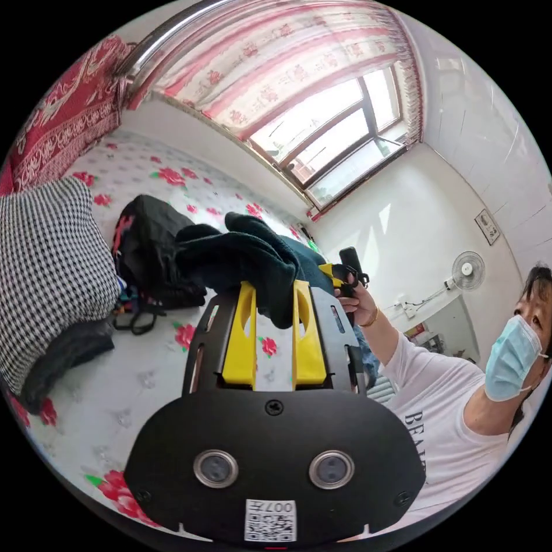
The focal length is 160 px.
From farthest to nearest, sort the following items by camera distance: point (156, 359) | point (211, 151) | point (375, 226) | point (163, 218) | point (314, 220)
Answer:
point (314, 220)
point (375, 226)
point (211, 151)
point (163, 218)
point (156, 359)

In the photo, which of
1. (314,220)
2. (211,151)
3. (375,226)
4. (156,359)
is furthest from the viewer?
(314,220)

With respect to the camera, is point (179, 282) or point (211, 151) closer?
point (179, 282)

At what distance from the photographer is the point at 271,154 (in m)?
1.45

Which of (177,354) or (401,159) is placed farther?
(401,159)

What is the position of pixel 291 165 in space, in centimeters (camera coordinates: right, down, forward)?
(18.0, -131.6, 168.3)

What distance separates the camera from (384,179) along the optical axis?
165.6 centimetres

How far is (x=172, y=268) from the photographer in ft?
1.16

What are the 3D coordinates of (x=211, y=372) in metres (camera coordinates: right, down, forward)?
(-0.028, 0.041, 0.059)

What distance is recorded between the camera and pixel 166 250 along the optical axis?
0.35m

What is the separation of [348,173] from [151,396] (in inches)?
98.83

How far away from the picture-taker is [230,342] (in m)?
0.07

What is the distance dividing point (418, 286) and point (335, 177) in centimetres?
172.8

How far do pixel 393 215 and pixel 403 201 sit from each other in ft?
0.80

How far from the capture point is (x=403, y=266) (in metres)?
1.63

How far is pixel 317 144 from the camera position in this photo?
148.2 centimetres

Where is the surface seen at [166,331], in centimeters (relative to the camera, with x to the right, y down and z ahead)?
(-28.7, 14.2, 35.8)

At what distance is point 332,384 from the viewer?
0.06m

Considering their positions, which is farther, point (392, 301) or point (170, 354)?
point (392, 301)

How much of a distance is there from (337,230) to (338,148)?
3.597 ft

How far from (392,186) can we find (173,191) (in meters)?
2.35

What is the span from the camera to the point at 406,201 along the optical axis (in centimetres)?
153.6

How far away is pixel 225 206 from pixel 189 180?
298 millimetres
